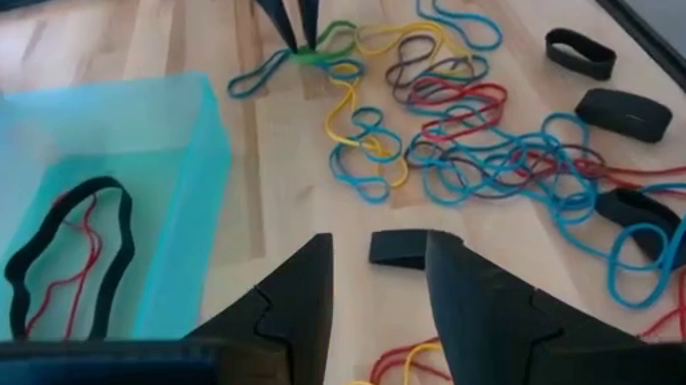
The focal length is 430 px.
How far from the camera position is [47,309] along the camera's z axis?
0.945 feet

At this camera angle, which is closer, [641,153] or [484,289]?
[484,289]

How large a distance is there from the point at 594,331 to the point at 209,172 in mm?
270

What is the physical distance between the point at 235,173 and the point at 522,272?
0.213 m

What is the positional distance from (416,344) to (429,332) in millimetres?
10

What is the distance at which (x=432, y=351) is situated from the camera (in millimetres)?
239

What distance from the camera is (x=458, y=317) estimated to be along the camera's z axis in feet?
0.277

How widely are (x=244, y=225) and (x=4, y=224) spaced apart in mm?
196

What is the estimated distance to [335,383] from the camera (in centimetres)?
23.8

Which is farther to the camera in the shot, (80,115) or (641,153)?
(80,115)

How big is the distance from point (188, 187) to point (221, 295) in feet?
0.237

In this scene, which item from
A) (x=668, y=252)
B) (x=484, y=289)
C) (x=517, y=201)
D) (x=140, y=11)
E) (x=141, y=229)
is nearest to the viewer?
(x=484, y=289)

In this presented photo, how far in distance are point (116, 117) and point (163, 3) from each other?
0.226 m

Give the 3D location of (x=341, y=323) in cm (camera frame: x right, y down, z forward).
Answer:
(-0.1, 7.6, 25.5)

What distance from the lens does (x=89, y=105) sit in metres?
0.325

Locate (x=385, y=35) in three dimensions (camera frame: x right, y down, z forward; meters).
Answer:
(0.040, -0.146, 0.395)

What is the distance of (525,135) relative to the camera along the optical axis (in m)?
0.305

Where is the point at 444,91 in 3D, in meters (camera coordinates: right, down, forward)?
(0.082, -0.082, 0.345)

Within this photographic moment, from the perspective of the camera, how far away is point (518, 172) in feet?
0.952

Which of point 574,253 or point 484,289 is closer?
point 484,289

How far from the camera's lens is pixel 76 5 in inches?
20.35

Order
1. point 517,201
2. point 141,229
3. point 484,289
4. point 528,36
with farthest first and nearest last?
point 528,36 > point 141,229 > point 517,201 > point 484,289

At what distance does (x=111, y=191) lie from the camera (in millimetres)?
337
